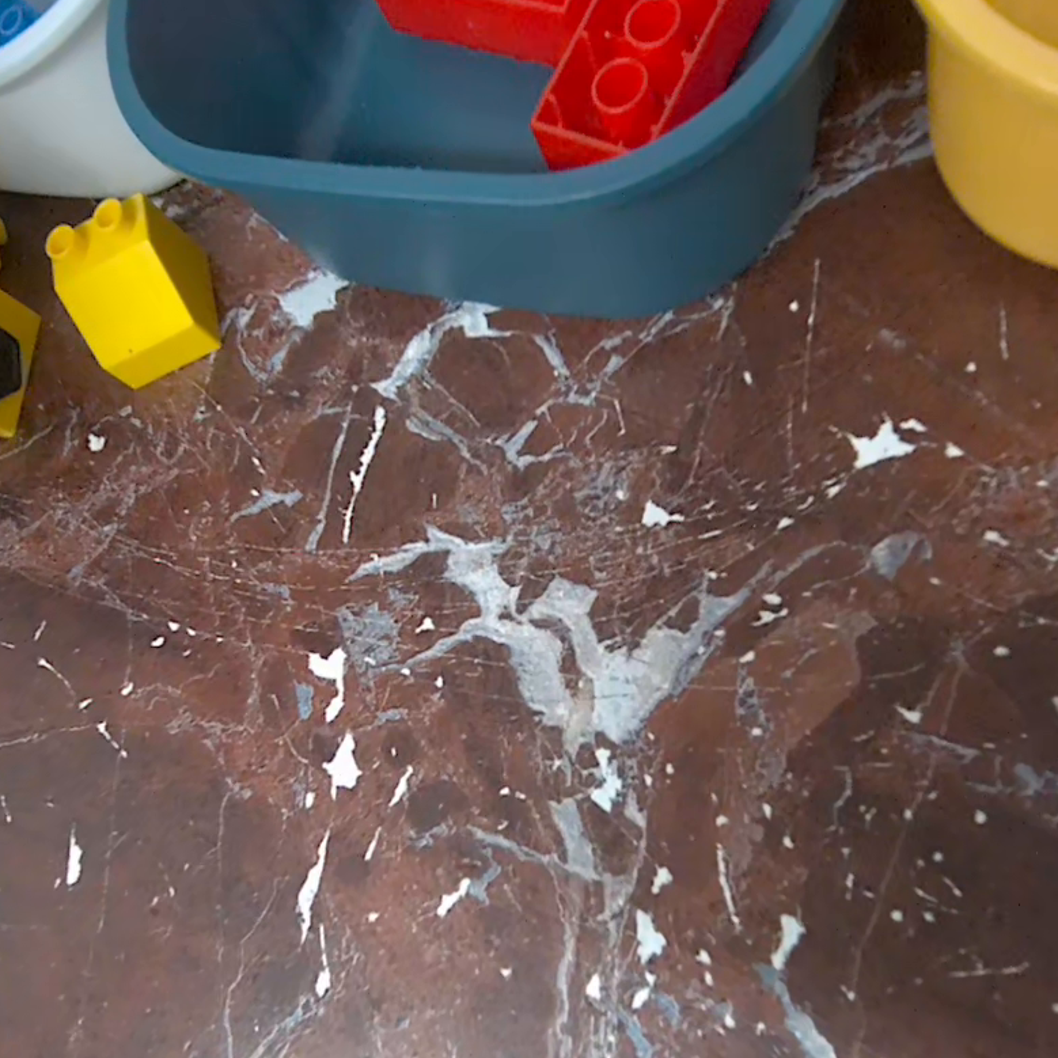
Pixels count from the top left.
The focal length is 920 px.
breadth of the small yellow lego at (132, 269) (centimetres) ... 4
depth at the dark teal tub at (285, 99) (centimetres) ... 25
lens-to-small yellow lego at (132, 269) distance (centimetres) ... 25
